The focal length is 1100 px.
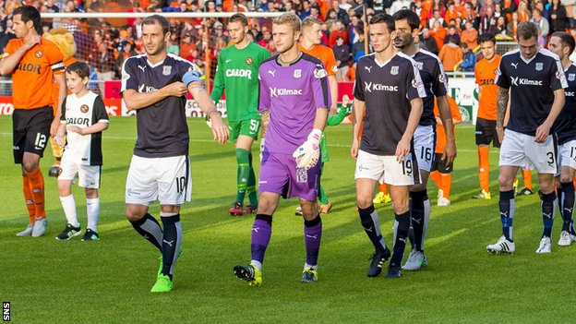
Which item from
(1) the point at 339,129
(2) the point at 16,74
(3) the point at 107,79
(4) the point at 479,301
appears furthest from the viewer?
(3) the point at 107,79

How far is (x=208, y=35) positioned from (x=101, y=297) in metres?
23.6

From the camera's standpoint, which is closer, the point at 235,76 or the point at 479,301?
the point at 479,301

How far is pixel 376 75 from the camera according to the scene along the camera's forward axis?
9.37m

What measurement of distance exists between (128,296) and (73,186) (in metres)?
9.06

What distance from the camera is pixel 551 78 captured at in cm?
1059

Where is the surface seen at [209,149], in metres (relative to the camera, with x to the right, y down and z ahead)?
(-1.68, -0.28, 23.52)

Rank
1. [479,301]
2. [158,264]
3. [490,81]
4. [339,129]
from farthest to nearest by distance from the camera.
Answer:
[339,129] → [490,81] → [158,264] → [479,301]

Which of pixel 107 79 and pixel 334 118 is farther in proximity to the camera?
pixel 107 79

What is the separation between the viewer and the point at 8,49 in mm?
12406

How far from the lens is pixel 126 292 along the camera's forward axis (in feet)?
29.2

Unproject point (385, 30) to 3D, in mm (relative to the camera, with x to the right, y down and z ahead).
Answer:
(817, -1108, 9273)

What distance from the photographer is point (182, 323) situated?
767cm

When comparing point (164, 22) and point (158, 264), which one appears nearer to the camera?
point (164, 22)

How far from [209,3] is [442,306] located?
26.2 metres

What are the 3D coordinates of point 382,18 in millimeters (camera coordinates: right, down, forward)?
(797, -1213, 9305)

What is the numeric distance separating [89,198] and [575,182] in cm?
640

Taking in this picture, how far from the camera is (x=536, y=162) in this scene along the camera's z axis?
10.8 meters

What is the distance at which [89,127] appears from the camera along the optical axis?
11766 mm

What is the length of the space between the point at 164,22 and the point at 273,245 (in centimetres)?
356

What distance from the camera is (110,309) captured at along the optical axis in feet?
26.7

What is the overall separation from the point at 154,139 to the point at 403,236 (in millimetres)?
2351

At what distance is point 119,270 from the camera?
1003 centimetres
